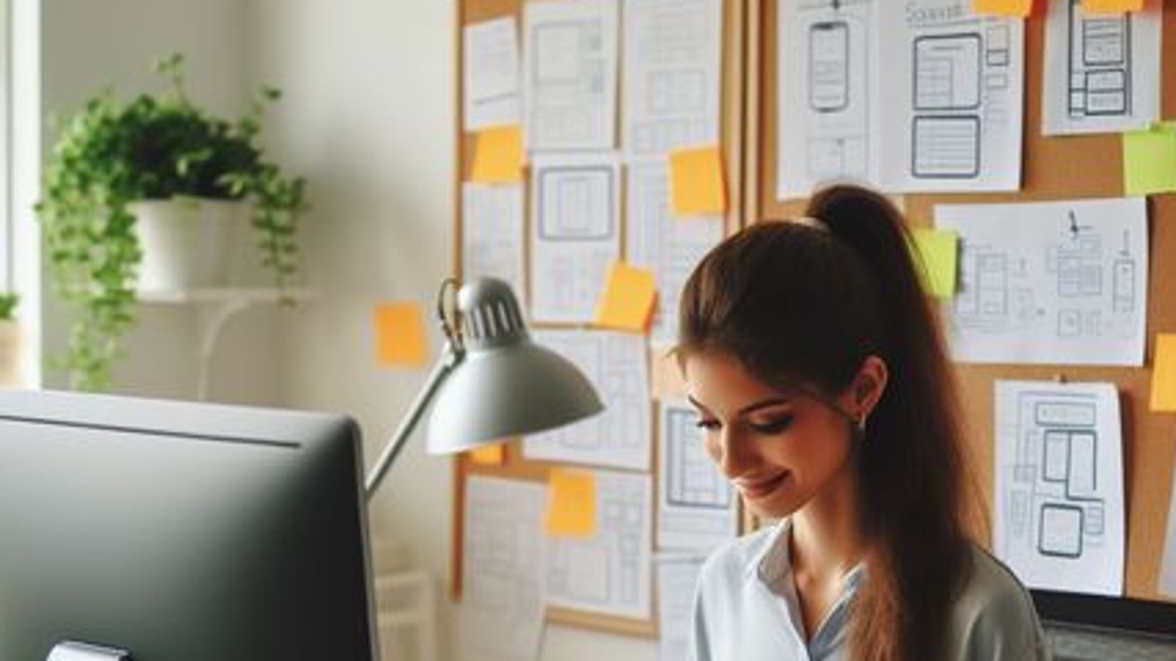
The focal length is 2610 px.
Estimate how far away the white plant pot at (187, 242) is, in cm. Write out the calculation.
Edge pixels: (134, 229), (238, 229)
Physical span ≈ 16.3 cm
Span in pixels = 238 − 134 = 104 px
Depth = focal length × physical span ÷ span in pixels = 2610 × 16.3 ÷ 104 = 409.1 cm
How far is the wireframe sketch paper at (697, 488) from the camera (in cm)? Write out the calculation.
Edge pixels: (683, 402), (682, 555)
Physical span ≈ 21.6 cm
Span in pixels = √((683 − 682)² + (555 − 402)²) = 153 px
Depth = focal length × physical span ÷ span in pixels = 2610 × 21.6 ÷ 153 = 368.5 cm
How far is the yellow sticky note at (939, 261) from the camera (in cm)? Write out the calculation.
Edge pixels: (941, 228), (941, 303)
Physical span ≈ 9.4 cm
Span in pixels = 303 − 228 = 75 px
Depth = focal length × physical span ÷ span in pixels = 2610 × 9.4 ÷ 75 = 327.1 cm
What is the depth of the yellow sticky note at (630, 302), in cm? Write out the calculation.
Edge pixels: (639, 267), (618, 332)
Physical span ≈ 9.9 cm
Span in pixels = √((639 − 618)² + (332 − 267)²) = 68 px
Depth = focal length × physical span ÷ span in pixels = 2610 × 9.9 ÷ 68 = 380.0 cm
